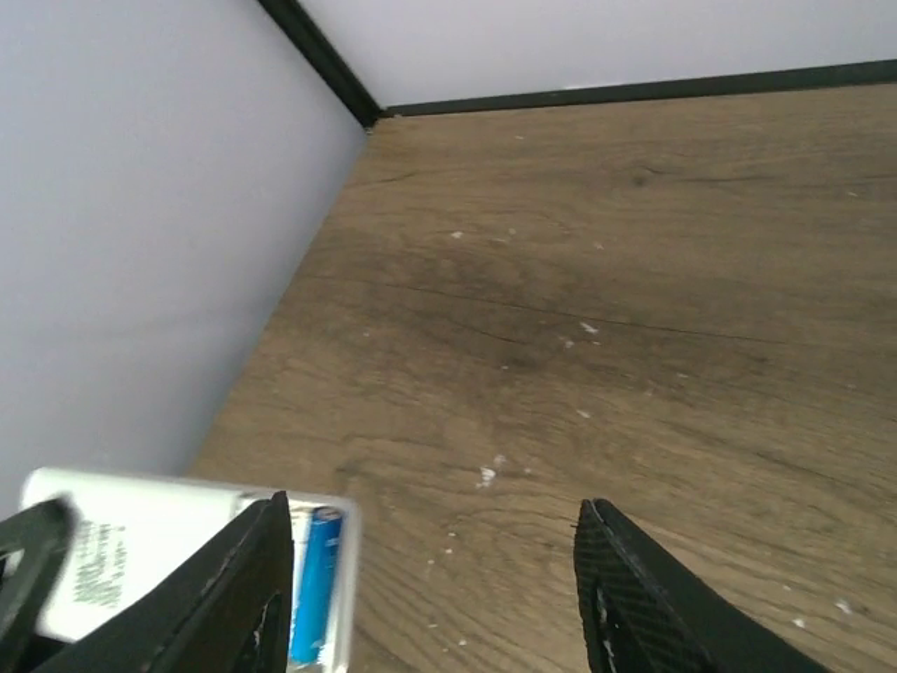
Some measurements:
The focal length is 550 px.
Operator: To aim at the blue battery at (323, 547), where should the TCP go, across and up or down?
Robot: Move 3.7 cm to the left and 4.7 cm down.
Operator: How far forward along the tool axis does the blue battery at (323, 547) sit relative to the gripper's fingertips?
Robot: The blue battery at (323, 547) is 4.1 cm ahead.
